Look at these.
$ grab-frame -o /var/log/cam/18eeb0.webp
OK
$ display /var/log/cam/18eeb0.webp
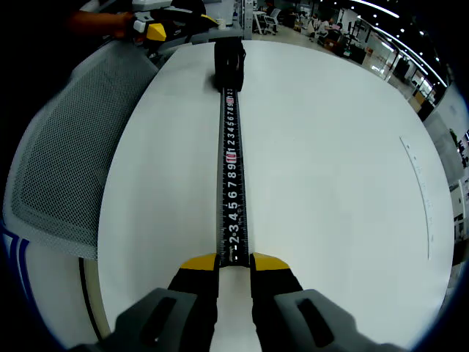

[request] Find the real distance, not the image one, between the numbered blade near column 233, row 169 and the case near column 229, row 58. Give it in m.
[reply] approx. 0.168 meters
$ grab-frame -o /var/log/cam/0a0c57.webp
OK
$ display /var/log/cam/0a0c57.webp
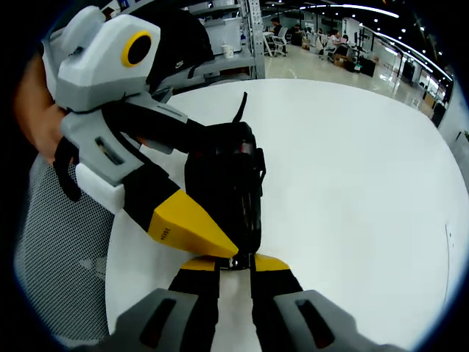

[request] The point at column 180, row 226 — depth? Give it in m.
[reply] approx. 0.064 meters
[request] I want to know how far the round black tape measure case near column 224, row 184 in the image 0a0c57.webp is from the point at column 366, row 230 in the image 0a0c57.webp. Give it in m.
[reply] approx. 0.161 meters
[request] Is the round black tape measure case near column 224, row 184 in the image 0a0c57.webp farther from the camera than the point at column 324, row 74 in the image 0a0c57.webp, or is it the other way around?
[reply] the point at column 324, row 74 in the image 0a0c57.webp
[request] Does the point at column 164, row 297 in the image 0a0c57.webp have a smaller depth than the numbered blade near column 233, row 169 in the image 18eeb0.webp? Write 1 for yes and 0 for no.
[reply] 1
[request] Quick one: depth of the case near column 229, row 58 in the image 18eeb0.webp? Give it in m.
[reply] approx. 0.173 meters
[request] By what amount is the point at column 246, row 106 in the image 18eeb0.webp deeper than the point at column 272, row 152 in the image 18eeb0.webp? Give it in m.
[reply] approx. 0.033 meters
